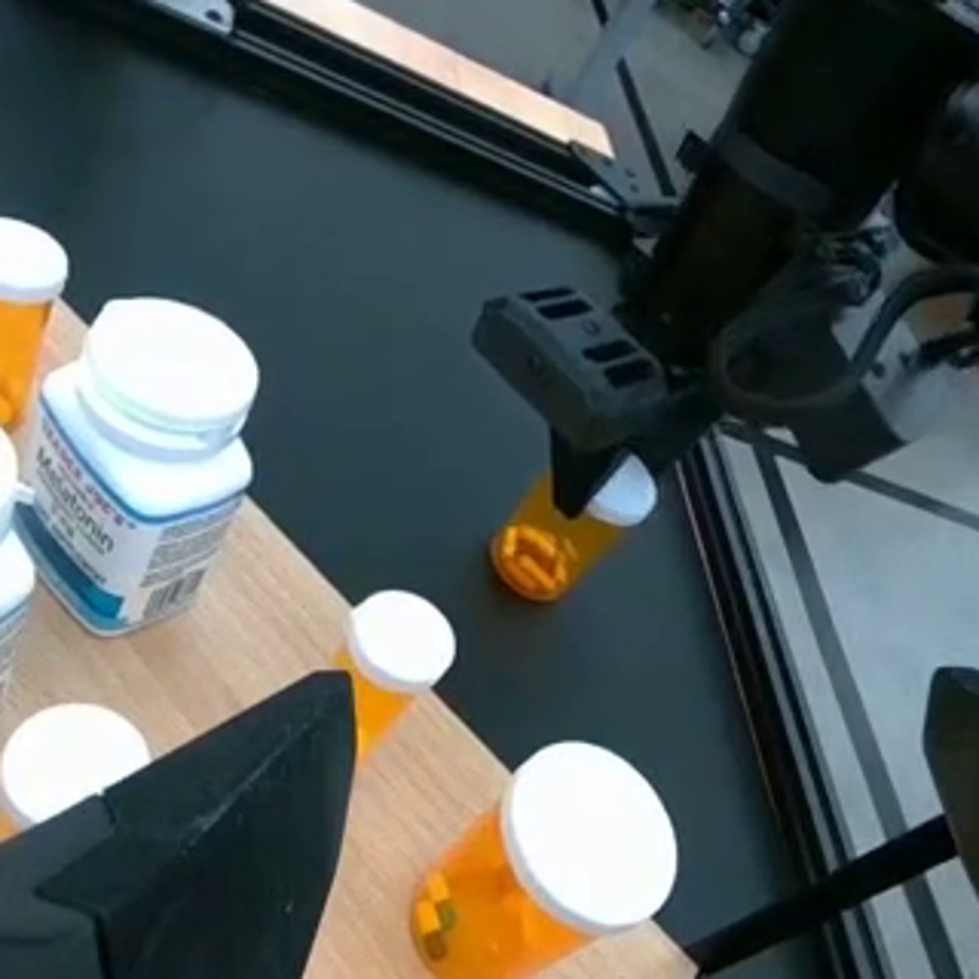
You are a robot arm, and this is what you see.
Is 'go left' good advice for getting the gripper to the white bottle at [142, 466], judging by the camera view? Yes.
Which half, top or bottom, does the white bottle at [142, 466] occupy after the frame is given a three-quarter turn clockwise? Bottom.
